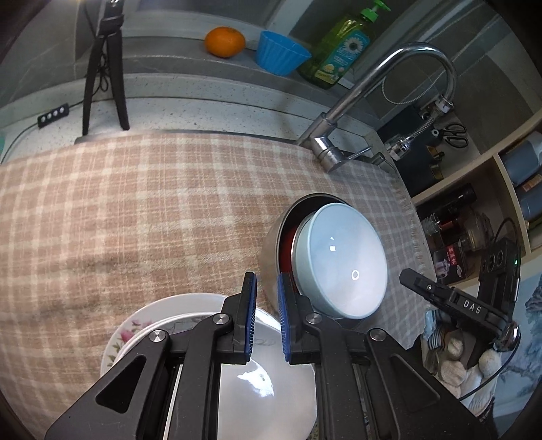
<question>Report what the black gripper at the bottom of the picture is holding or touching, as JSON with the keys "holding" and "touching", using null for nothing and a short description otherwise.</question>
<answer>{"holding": null, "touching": "stacked bowls"}</answer>
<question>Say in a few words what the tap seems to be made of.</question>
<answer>Shiny metal</answer>
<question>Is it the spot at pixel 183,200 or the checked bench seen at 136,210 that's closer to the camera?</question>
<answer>The checked bench seen at 136,210.</answer>
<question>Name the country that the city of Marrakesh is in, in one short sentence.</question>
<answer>Marrakesh is in Morocco.</answer>
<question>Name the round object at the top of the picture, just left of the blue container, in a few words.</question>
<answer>An orange fruit</answer>
